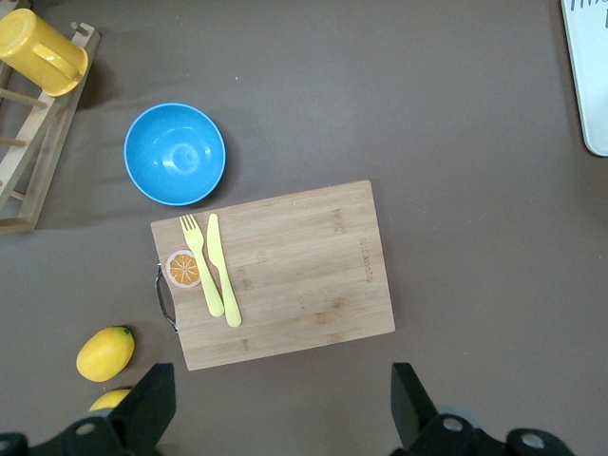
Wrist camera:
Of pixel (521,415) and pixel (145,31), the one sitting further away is pixel (521,415).
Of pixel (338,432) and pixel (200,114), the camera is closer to pixel (200,114).
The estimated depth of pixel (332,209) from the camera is 544 mm.
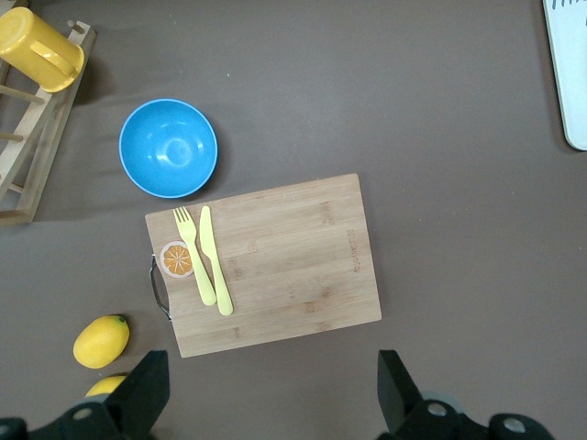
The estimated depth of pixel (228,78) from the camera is 529 mm.
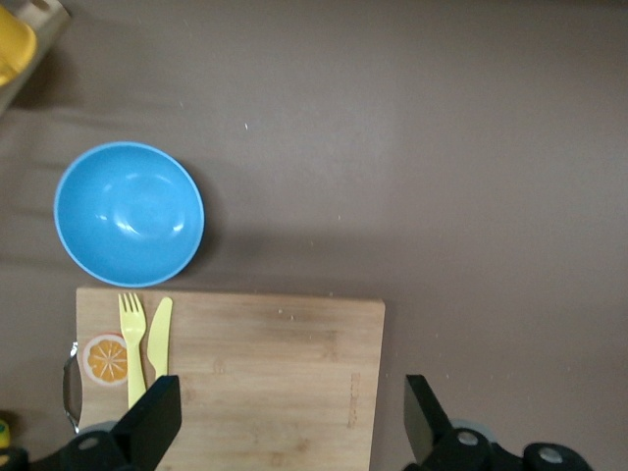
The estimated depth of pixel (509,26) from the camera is 408 mm.
